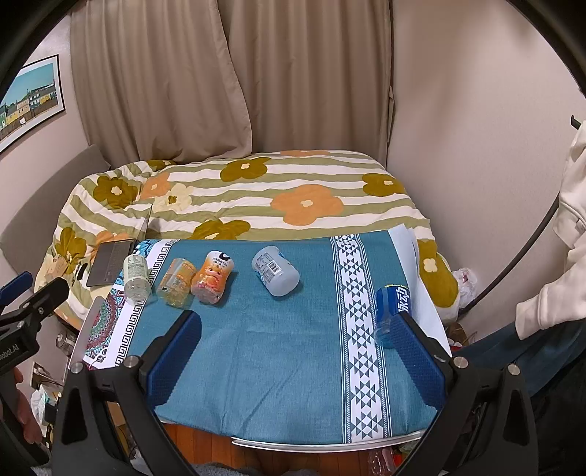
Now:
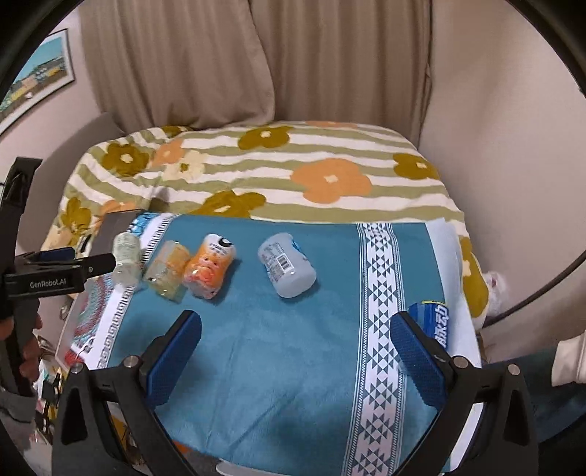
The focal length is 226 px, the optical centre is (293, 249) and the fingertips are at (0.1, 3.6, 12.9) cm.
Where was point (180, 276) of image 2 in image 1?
[188, 286]
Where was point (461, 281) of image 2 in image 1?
[418, 269]
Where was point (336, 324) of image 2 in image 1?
[319, 314]
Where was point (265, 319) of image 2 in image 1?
[262, 315]
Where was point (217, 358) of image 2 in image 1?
[226, 350]
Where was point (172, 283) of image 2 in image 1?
[183, 293]
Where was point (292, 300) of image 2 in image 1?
[282, 298]
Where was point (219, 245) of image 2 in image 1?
[220, 259]
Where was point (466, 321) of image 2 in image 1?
[426, 300]
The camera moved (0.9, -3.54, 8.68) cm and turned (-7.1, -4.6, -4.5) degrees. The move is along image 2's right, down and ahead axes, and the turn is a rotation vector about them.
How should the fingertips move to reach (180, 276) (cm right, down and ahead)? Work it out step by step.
Same point in image 1: (188, 286)
Lens distortion: small
With the camera's turn undone = (188, 286) rotated by (7.1, 4.6, 4.5) degrees = (209, 250)
Disparity in x = 209 - 180 = 29 px
Pixels from centre = 209 - 293 = -84 px
Depth = (focal length * move right - pixels from centre * move ahead) / disparity = (226 * 0.9 - (-84) * 8.68) / 29 = (203.4 - (-729.12)) / 29 = 932.52 / 29 = 32.2 cm
Right of the camera: about -17.9 cm
Down from the camera: about 4.2 cm
Offset = (right, down, depth) - fingertips = (-17.9, 4.2, 32.2) - (0.1, 3.6, 12.9) = (-18.0, 0.6, 19.3) cm
Between the fingers? no
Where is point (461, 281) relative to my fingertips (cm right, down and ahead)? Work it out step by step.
Same point in image 1: (418, 269)
Lens distortion: too large to triangulate
Estimated depth: about 25.3 cm
Right of the camera: about 23.9 cm
Down from the camera: about 4.5 cm
Offset = (right, down, depth) - fingertips = (23.9, 4.5, 25.3) - (0.1, 3.6, 12.9) = (23.8, 0.9, 12.4) cm
Between the fingers? no
